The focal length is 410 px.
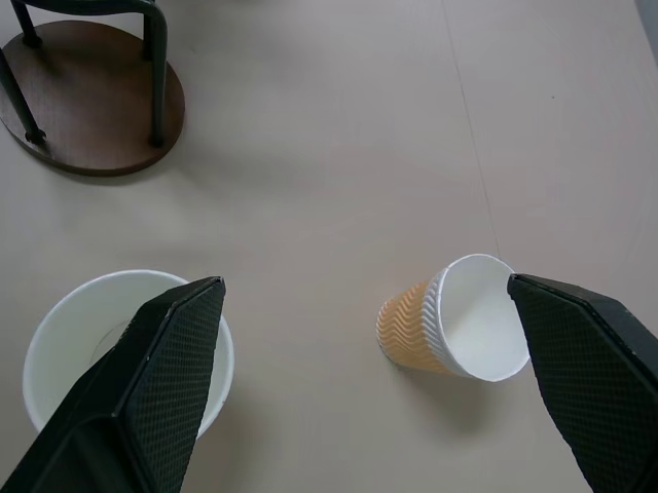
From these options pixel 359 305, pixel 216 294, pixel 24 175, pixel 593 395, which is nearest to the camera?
pixel 593 395

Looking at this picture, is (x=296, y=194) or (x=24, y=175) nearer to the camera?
(x=24, y=175)

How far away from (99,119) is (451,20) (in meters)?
0.379

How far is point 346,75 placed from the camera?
0.353 meters

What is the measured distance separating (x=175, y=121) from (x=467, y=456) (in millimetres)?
322

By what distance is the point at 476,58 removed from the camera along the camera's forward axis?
0.439 meters

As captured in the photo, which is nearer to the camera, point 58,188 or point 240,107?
point 58,188

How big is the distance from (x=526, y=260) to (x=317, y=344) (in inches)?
9.35

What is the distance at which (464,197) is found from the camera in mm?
376

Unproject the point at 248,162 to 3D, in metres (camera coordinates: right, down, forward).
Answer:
(-0.053, -0.061, 0.293)

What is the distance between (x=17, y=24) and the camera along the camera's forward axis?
0.251 meters

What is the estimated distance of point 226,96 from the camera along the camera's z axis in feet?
0.981

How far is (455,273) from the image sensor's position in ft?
0.815

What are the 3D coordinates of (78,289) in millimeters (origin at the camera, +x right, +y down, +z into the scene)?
(-96, 17, 159)

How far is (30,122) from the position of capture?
0.221m

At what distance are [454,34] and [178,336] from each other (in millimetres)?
469

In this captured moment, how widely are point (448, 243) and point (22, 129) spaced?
1.042ft

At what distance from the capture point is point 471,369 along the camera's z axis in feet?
0.783

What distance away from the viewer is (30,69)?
0.239 meters

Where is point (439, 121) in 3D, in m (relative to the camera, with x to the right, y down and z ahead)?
(0.114, -0.121, 0.389)

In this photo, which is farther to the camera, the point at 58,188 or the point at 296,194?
the point at 296,194

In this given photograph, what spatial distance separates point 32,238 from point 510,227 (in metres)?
0.387

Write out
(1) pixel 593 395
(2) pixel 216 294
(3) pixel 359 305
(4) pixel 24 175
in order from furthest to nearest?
(3) pixel 359 305 > (4) pixel 24 175 > (2) pixel 216 294 > (1) pixel 593 395
